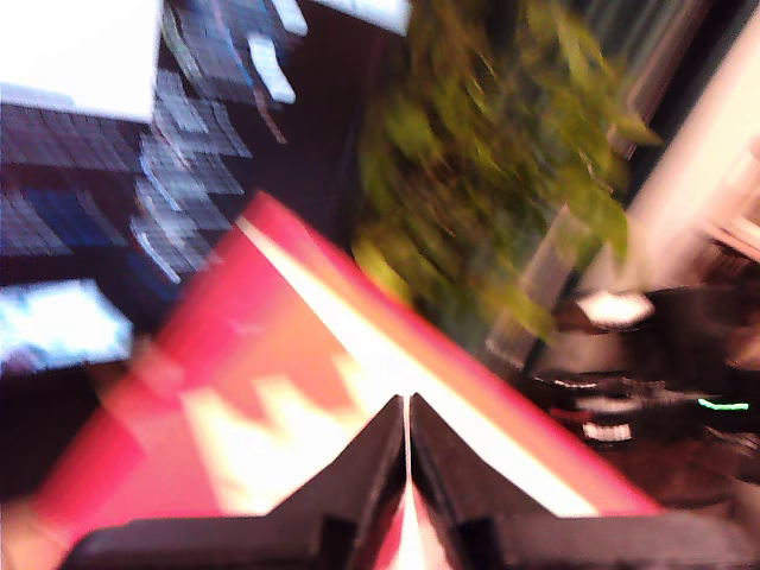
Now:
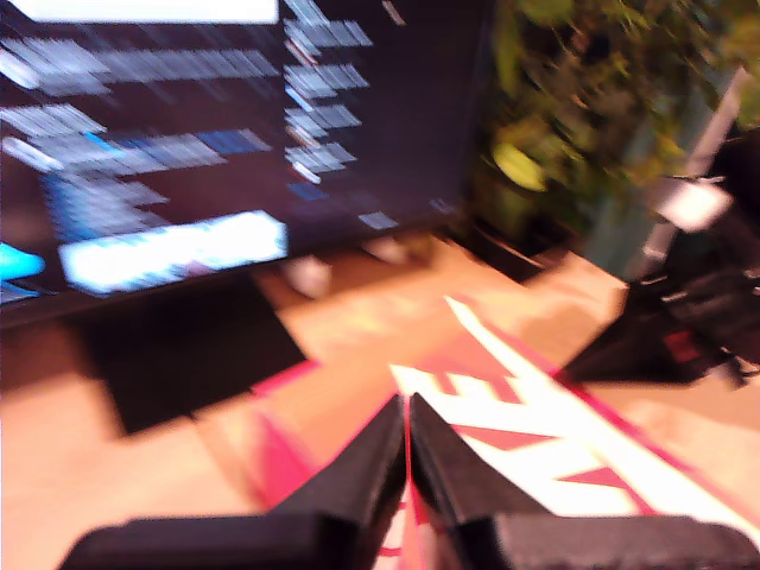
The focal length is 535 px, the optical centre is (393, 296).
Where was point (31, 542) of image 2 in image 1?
out of view
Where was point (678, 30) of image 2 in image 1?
[519, 167]
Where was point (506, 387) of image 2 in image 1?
hidden
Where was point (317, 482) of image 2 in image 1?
on the gripper
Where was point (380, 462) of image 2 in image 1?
on the gripper
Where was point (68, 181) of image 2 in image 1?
out of view
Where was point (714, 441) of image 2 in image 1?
hidden
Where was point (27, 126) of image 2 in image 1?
out of view
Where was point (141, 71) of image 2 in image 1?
out of view
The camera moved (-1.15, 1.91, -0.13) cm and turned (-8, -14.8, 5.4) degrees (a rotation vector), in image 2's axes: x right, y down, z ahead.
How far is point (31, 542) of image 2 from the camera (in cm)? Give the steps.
Match in image 1: out of view, so can't triangulate
Estimated depth ≈ 36.5 cm
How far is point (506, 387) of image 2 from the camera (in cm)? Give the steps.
Match in image 1: hidden, so can't triangulate
Estimated depth ≈ 40.6 cm
